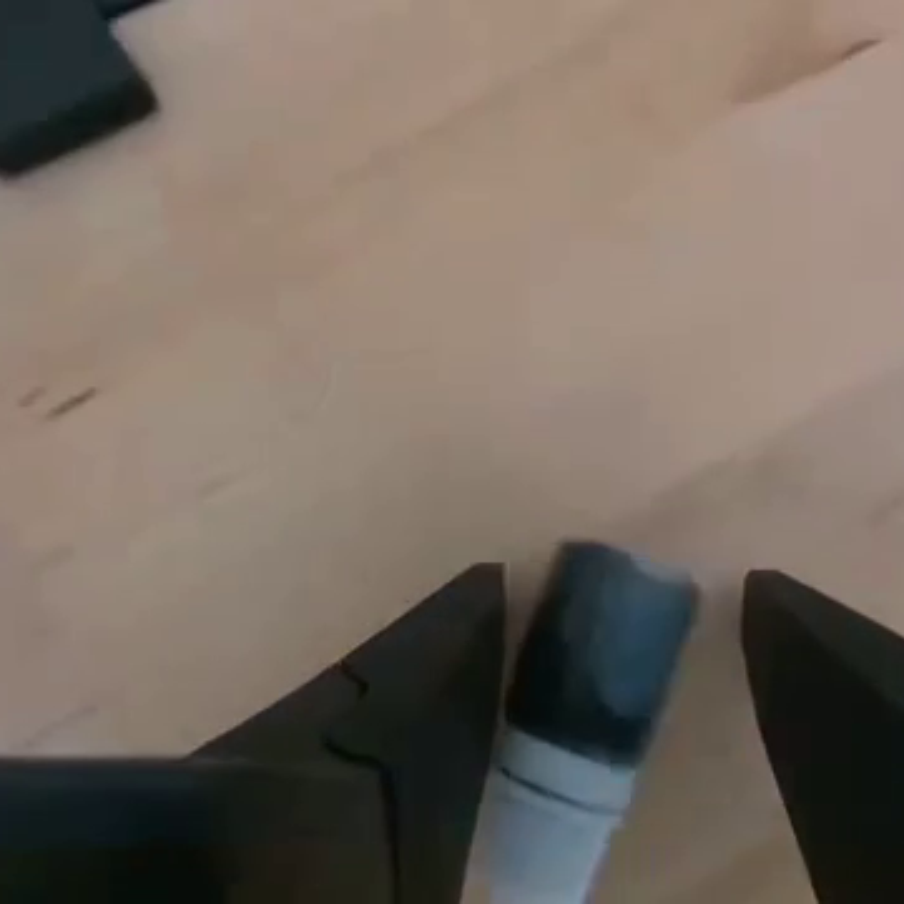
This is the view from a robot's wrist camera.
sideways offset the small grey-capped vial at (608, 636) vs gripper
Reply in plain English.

Approximately 0.5 centimetres left.

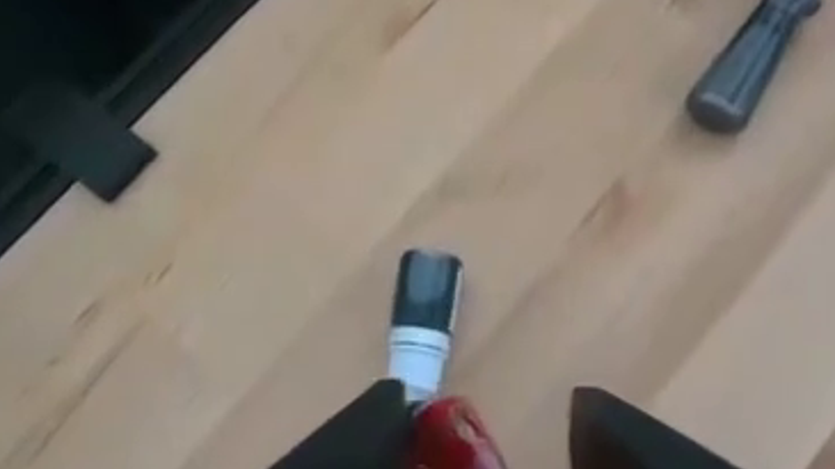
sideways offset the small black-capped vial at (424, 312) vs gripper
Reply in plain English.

Approximately 1.3 centimetres left.

